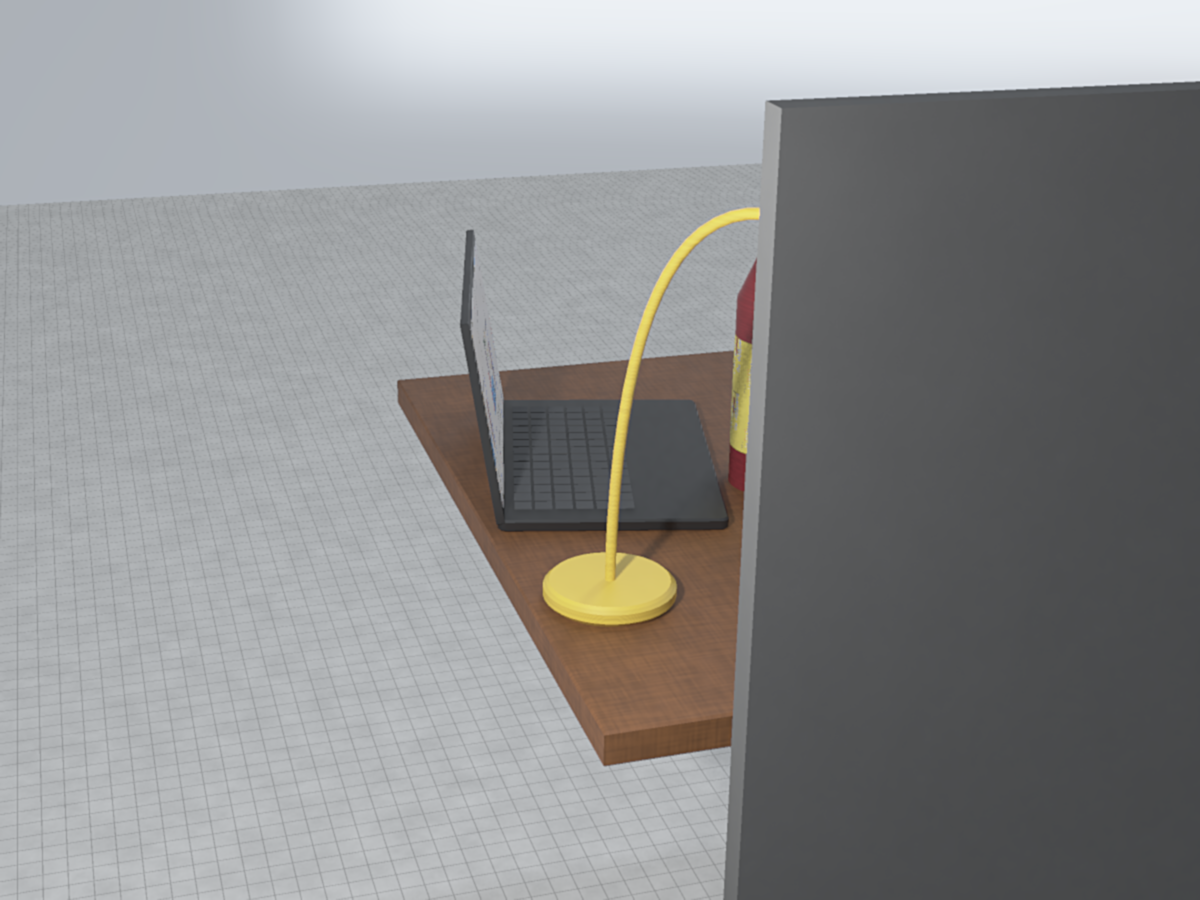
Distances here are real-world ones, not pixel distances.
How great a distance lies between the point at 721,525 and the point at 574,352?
2.771 m

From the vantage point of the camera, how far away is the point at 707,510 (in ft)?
5.220

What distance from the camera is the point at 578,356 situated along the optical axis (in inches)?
169.16

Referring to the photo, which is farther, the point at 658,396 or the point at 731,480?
the point at 658,396

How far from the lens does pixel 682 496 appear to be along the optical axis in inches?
63.77

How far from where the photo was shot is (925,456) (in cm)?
90.7

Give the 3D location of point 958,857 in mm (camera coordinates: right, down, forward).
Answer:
(212, 241, 1019)

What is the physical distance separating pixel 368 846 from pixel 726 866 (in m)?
1.476

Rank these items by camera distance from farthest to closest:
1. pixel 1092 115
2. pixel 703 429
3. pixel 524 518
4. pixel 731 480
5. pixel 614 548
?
1. pixel 703 429
2. pixel 731 480
3. pixel 524 518
4. pixel 614 548
5. pixel 1092 115

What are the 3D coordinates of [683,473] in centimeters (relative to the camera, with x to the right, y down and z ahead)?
(8.1, 2.3, 167.1)

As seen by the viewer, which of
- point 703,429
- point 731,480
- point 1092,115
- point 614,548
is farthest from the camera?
point 703,429

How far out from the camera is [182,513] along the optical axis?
3391 millimetres

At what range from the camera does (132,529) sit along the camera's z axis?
3.319 m

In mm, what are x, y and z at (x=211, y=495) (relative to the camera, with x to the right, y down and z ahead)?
(-783, 92, 3473)

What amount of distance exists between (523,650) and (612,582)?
1488 millimetres

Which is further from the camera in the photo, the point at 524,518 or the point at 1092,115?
the point at 524,518

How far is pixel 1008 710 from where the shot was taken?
0.989m

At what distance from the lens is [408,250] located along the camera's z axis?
5.162 m

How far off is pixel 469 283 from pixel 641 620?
38.6cm

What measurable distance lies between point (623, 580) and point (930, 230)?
640 mm

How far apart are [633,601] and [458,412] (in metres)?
0.502

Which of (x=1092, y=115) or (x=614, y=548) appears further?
(x=614, y=548)

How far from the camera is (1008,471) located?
927mm
